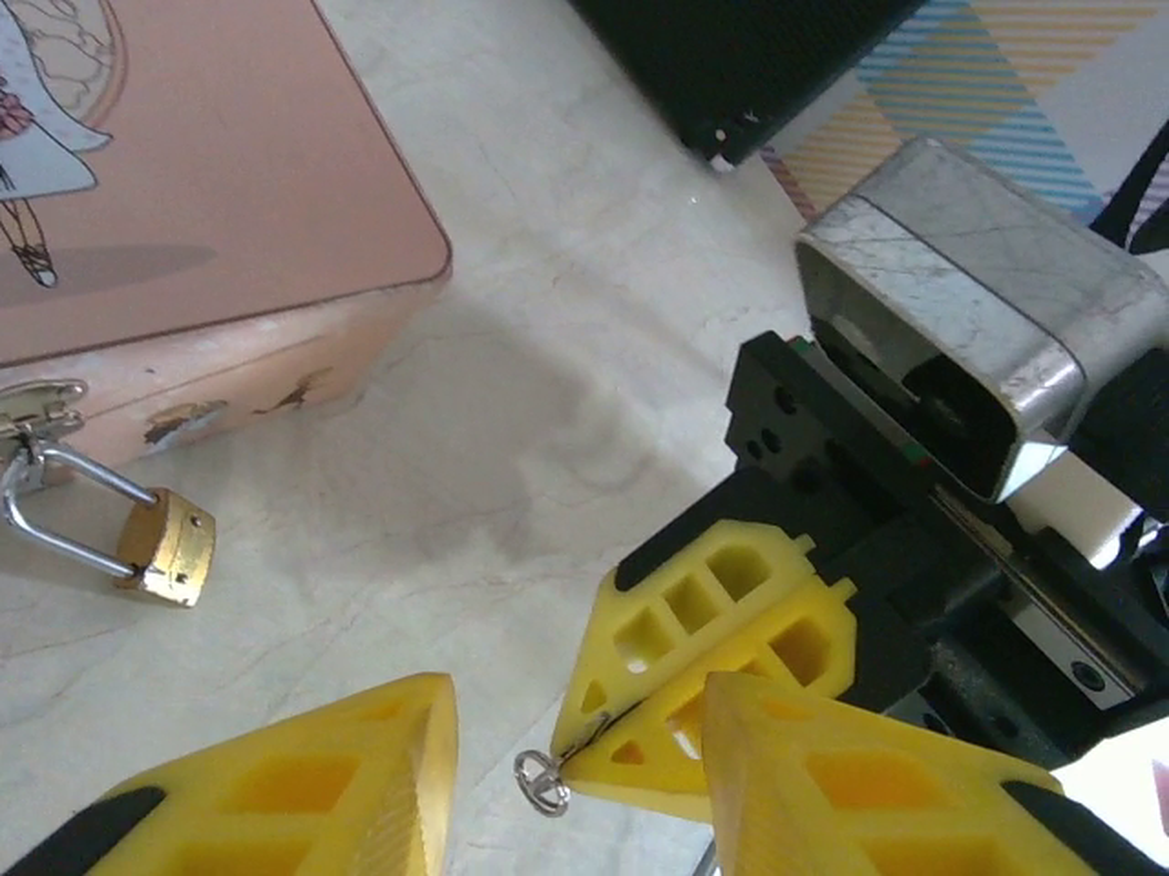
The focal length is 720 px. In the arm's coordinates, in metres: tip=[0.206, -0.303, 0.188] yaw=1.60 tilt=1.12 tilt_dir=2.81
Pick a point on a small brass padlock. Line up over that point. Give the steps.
Small brass padlock: at (167, 544)
Spot straight below the gripper: (242, 802)
Gap right in the picture ≈ -0.041 m
Gap up in the picture ≈ 0.062 m
Picture right, in the arm's axes = (cos(yaw), sin(yaw)) = (cos(1.60), sin(1.60)) = (-0.029, 1.000)
Picture up, in the arm's axes = (-sin(yaw), cos(yaw)) = (-1.000, -0.029)
Move = gap right × picture right + gap up × picture up = -0.041 × (-0.029, 1.000) + 0.062 × (-1.000, -0.029) = (-0.061, -0.043) m
New position = tip + move = (0.206, -0.303) + (-0.061, -0.043) = (0.145, -0.346) m
Distance to move = √((-0.061)² + (-0.043)²) = 0.075 m
Already lined up (within 0.02 m)? 0.075 ≥ 0.02, so no
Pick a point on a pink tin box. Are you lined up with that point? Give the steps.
Pink tin box: at (200, 238)
Spot straight below the gripper: (242, 802)
Gap right in the picture ≈ -0.060 m
Gap up in the picture ≈ 0.118 m
Picture right, in the arm's axes = (cos(yaw), sin(yaw)) = (cos(1.60), sin(1.60)) = (-0.029, 1.000)
Picture up, in the arm's axes = (-sin(yaw), cos(yaw)) = (-1.000, -0.029)
Move = gap right × picture right + gap up × picture up = -0.060 × (-0.029, 1.000) + 0.118 × (-1.000, -0.029) = (-0.116, -0.063) m
New position = tip + move = (0.206, -0.303) + (-0.116, -0.063) = (0.090, -0.366) m
Distance to move = √((-0.116)² + (-0.063)²) = 0.132 m
Lined up (within 0.02 m)? 0.132 ≥ 0.02, so no
